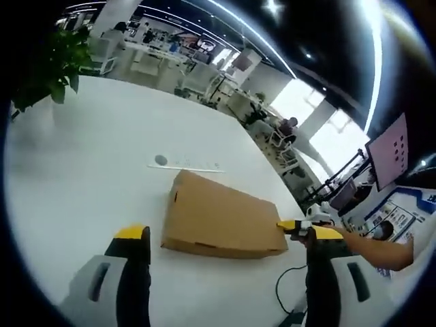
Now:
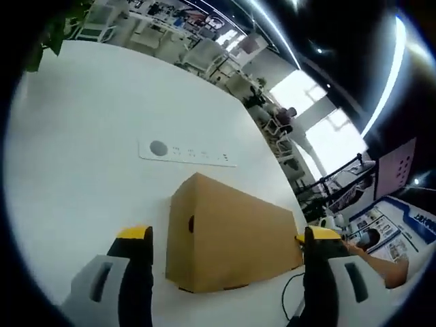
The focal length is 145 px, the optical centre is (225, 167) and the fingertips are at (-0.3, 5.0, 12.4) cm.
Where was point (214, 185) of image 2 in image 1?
[197, 177]
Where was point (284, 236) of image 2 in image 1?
[265, 222]
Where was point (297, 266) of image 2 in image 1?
[280, 250]
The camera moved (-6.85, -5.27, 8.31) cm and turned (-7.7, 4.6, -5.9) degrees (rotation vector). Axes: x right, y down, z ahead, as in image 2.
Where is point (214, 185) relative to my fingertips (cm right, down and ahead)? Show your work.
Match in image 1: (197, 177)
Lens distortion: small
With the camera's turn undone = (197, 177) rotated by (7.7, -4.6, 5.9) degrees = (185, 154)
Shift in y = 154 - 185 = -31 px
Pixels from centre = 154 - 167 = -13 px
Depth = (focal length × move down - pixels from centre × move ahead) / shift = (145 × (-5.27) - (-13) × 8.31) / (-31) = (-764.15 - (-108.03)) / (-31) = -656.12 / (-31) = 21.2 cm
Right of the camera = (x - centre x) × depth / focal length = (214 - 225) × 21.2 / 145 = -1.6 cm
Down from the camera = (y - centre y) × depth / focal length = (185 - 167) × 21.2 / 145 = 2.6 cm
Offset = (right, down, depth) - fingertips = (-1.6, 2.6, 21.2) - (-0.3, 5.0, 12.4) = (-1.3, -2.4, 8.8) cm
Between the fingers? no
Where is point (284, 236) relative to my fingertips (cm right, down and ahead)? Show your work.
Match in image 1: (265, 222)
Lens distortion: too large to triangulate
Depth by eye ≈ 26.4 cm
Right of the camera ≈ 12.4 cm
Down from the camera ≈ 14.7 cm
Offset = (right, down, depth) - fingertips = (12.4, 14.7, 26.4) - (-0.3, 5.0, 12.4) = (12.7, 9.7, 14.0) cm
Between the fingers? no
